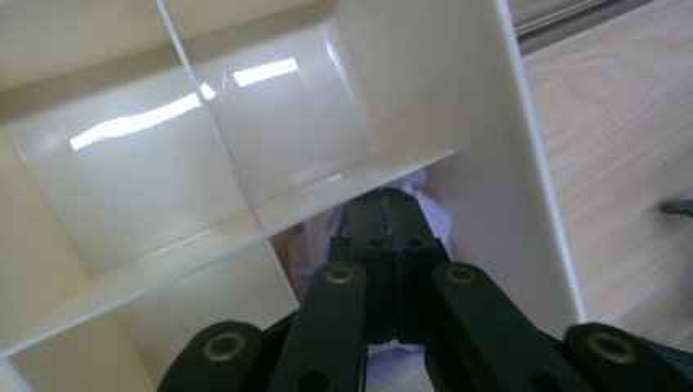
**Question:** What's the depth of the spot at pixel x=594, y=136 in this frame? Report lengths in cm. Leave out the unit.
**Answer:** 18.3

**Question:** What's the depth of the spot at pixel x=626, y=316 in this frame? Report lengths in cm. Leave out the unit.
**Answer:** 20.7

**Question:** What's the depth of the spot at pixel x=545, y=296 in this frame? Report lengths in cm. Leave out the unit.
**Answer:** 9.0

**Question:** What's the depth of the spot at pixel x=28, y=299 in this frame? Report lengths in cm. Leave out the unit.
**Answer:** 8.5

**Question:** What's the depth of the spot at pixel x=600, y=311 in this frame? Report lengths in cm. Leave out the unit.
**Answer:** 19.9

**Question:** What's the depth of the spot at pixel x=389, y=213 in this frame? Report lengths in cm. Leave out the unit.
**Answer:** 9.2

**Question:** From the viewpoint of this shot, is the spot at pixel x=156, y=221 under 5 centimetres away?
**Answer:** No

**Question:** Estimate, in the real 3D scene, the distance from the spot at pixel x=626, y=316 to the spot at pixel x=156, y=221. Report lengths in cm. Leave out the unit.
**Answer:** 25.3

